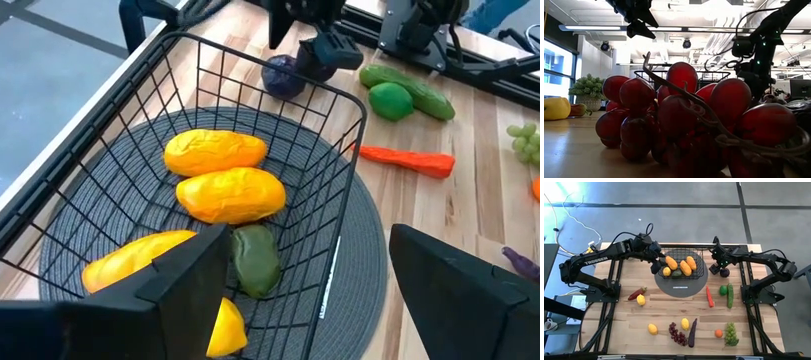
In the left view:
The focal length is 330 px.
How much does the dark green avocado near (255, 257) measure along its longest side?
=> Somewhere around 69 millimetres.
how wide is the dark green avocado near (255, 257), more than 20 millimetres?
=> yes
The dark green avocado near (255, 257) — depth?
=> It's about 309 millimetres away.
